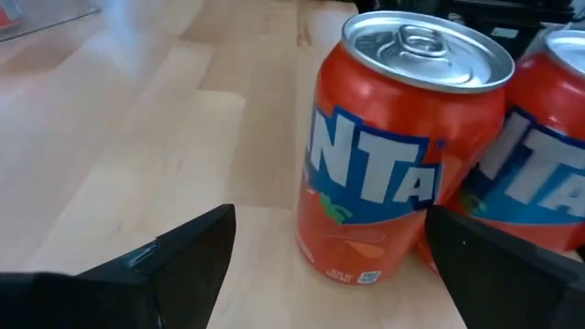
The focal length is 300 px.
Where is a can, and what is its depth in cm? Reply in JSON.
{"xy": [415, 72], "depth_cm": 8.2}
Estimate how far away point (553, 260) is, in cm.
6.5
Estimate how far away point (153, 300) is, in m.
0.059
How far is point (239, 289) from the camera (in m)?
0.158
